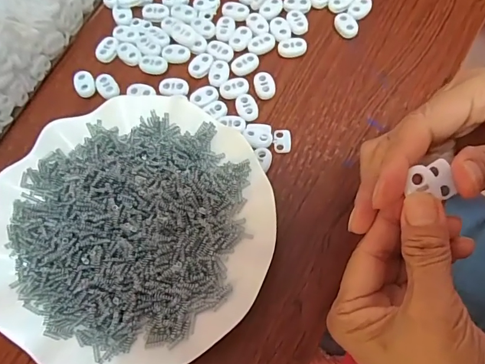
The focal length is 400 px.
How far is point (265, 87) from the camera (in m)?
0.304
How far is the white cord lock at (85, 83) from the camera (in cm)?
31.4
